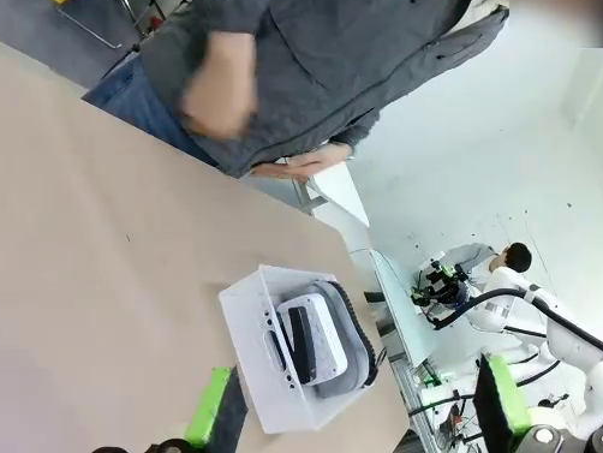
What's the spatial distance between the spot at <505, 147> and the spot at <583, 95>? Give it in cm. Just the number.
81
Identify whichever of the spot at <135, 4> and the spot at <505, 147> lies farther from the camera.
spot at <505, 147>
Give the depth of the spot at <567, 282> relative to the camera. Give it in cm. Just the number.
284
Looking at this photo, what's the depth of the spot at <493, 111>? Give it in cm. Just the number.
302
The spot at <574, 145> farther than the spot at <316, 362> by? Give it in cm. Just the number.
238
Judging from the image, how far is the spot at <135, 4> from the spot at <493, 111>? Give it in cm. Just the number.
262
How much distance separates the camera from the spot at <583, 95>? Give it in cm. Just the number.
266
